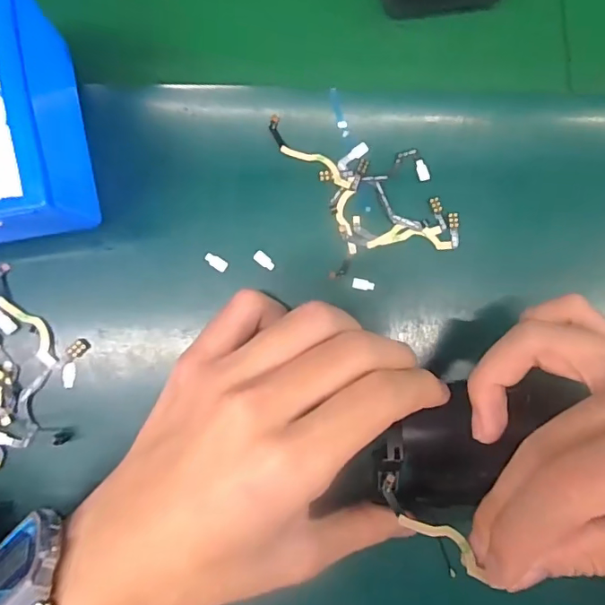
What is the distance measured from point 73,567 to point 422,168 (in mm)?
219

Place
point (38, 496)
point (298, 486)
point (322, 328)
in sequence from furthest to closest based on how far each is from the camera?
point (38, 496)
point (322, 328)
point (298, 486)

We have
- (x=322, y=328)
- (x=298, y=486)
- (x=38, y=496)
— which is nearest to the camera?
(x=298, y=486)

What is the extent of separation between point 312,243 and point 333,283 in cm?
2.2

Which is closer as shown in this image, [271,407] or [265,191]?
[271,407]

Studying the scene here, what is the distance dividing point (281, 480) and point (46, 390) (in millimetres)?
136

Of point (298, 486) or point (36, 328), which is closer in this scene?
point (298, 486)

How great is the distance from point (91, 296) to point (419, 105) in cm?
18.4

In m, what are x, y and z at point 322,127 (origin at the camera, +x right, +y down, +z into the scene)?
(0.011, -0.087, 0.247)

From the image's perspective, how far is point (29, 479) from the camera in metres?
0.245

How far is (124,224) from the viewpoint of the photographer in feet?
0.805

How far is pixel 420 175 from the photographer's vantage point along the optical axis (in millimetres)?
245

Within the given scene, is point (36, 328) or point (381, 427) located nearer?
point (381, 427)

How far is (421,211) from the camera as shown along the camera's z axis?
245 mm

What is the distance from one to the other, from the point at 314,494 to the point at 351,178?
0.148 m

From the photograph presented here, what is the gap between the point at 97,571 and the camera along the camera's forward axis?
188 millimetres

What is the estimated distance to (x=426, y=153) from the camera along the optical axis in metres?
0.245

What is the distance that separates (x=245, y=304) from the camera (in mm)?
210

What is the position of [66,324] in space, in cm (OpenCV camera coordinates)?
(-10.6, 0.9, 24.6)

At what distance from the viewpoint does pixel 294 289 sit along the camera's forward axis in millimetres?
246

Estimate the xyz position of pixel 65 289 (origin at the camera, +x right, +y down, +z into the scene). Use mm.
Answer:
(-107, -6, 247)

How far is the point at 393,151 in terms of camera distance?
0.246 metres

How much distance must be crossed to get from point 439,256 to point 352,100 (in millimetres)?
90
